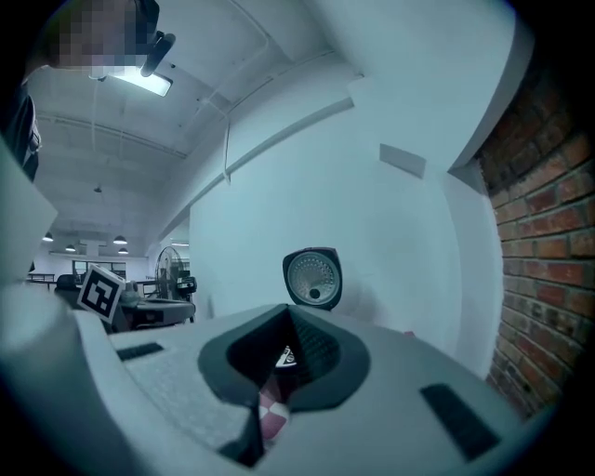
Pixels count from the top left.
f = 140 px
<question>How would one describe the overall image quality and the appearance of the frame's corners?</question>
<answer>The image has a cool bluish tint and wide-angle distortion, with dark corners around the frame.</answer>
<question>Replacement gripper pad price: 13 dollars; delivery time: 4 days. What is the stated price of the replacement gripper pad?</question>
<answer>The replacement gripper pad is priced at 13 dollars.</answer>
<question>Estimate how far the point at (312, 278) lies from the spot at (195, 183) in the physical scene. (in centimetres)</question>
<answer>Looks like 196.9cm.</answer>
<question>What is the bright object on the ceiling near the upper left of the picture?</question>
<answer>A ceiling light.</answer>
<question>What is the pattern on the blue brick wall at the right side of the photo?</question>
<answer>The brick wall is reddish-brown, not blue.</answer>
